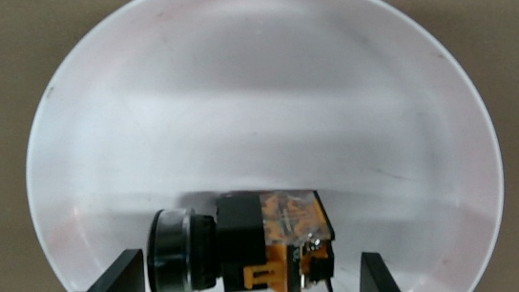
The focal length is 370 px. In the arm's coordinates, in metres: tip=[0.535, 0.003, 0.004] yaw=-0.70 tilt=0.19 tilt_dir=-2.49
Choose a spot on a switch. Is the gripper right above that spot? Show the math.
Switch: at (259, 244)
Going straight down, the gripper lands at: (257, 248)
Error right in the picture: about 0.004 m
Error up in the picture: about 0.024 m
Picture right, in the arm's axes = (cos(yaw), sin(yaw)) = (cos(-0.70), sin(-0.70)) = (0.765, -0.644)
Picture up, in the arm's axes = (-sin(yaw), cos(yaw)) = (0.644, 0.765)
Move = error right * picture right + error up * picture up = 0.004 * (0.765, -0.644) + 0.024 * (0.644, 0.765) = (0.019, 0.016) m
Goal = tip + move = (0.535, 0.003) + (0.019, 0.016) = (0.554, 0.019) m
Distance to move = sqrt(0.019^2 + 0.016^2) = 0.025 m
Lined up (within 0.02 m)? 0.025 >= 0.02, so no
